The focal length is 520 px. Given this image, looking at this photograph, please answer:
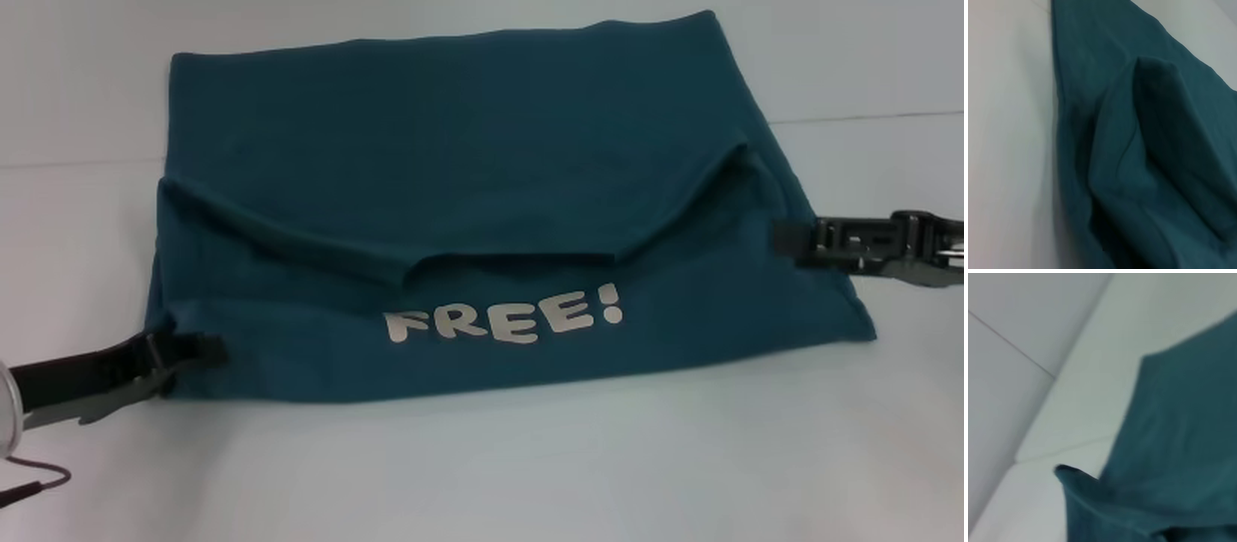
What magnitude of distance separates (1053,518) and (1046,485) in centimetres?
9.0

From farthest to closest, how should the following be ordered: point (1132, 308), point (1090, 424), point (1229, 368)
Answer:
point (1132, 308) → point (1090, 424) → point (1229, 368)

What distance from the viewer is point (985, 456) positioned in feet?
3.17

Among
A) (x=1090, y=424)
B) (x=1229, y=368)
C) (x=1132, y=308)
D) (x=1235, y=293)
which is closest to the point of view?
(x=1229, y=368)

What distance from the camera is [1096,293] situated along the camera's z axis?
1194 millimetres

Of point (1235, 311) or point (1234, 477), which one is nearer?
point (1234, 477)

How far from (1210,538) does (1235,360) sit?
0.736 ft

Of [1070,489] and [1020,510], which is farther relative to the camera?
[1020,510]

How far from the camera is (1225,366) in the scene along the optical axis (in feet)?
1.94

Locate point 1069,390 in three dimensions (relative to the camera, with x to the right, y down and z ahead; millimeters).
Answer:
(-61, -31, 965)

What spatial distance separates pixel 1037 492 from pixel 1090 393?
0.629 feet

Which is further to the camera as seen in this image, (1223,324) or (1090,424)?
(1090,424)

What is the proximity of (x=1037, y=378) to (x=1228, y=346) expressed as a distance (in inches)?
21.14

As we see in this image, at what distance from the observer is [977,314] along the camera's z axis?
101.2 centimetres

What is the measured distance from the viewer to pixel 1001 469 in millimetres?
977

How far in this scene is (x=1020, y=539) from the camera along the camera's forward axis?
0.73 metres

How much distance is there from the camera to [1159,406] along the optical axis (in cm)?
65.3

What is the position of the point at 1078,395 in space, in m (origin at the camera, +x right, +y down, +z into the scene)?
(-0.041, -0.020, 0.909)

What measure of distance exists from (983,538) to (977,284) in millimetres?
484

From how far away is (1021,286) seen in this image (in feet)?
3.53

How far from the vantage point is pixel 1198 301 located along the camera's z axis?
761 millimetres

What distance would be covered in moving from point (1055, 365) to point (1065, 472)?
1.702 ft

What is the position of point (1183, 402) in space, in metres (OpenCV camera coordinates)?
(0.096, -0.006, 0.613)
